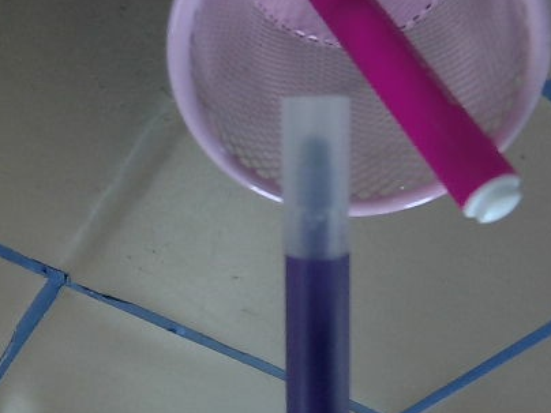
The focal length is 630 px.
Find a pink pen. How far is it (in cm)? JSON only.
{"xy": [396, 70], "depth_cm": 16.5}
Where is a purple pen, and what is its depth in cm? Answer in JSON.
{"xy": [317, 357], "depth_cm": 14.4}
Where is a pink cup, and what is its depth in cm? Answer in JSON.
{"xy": [194, 111], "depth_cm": 16.3}
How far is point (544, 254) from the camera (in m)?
0.321
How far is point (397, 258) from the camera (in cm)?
32.9
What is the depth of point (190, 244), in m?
0.333
